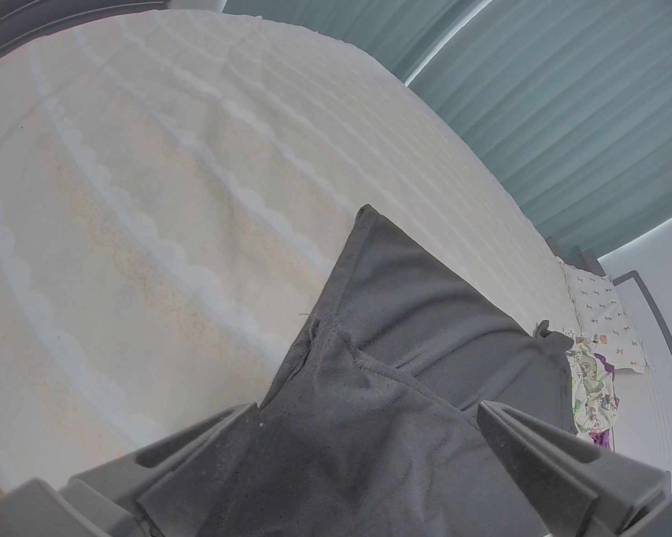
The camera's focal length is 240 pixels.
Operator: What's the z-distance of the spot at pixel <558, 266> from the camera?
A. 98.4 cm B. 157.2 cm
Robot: A.
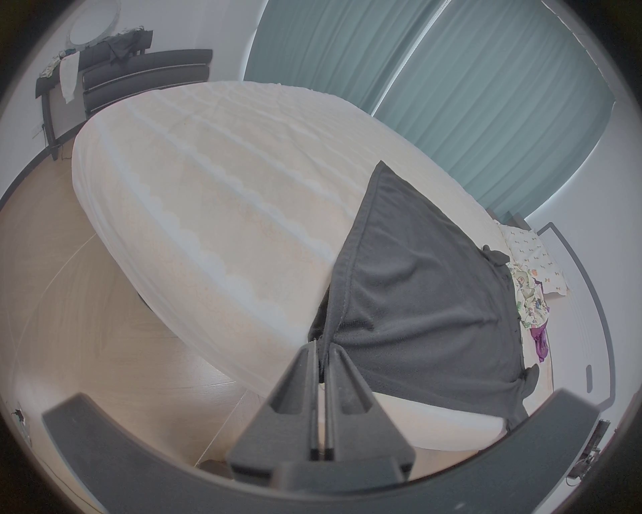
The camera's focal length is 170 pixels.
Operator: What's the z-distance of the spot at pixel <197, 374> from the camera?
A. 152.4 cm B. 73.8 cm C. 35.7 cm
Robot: C.
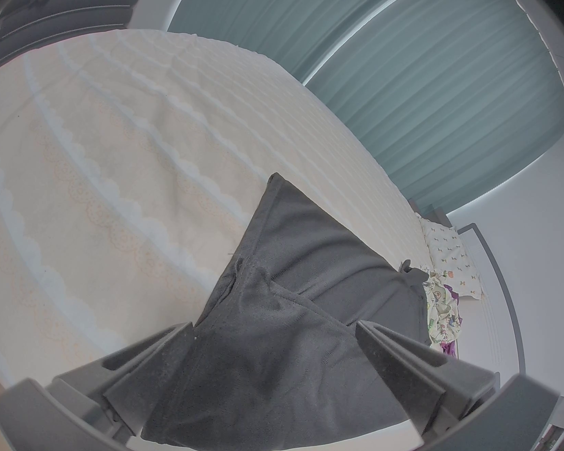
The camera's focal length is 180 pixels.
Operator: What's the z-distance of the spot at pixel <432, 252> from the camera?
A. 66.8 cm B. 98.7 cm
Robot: B.
